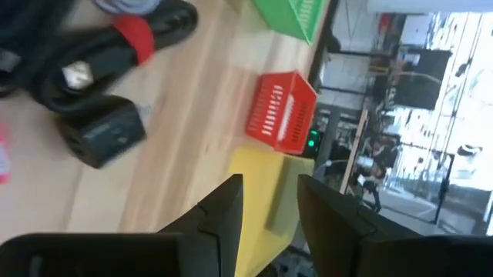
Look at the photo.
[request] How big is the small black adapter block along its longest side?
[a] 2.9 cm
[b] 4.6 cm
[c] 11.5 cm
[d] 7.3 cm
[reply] b
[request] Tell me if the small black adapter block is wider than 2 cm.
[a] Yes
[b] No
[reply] a
